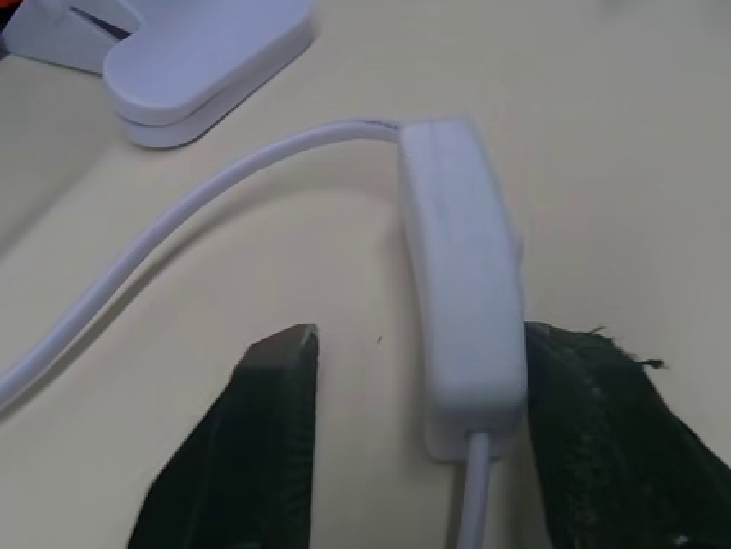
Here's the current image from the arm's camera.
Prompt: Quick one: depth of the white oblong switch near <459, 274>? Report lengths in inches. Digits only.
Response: 3.8

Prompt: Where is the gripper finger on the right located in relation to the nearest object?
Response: The right gripper finger is immediately to the right of the lower part of the white oblong casing attached to the cable.

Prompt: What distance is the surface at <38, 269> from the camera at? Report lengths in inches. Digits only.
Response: 5.8

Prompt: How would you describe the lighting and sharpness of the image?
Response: The image is dimly lit and somewhat soft, with little fine detail.

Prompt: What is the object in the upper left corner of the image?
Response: It is a white plastic object with a rounded end that resembles a clip.

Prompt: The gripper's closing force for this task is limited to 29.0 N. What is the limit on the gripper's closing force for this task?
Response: 29.0 N

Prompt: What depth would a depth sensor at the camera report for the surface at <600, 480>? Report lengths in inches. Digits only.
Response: 3.0

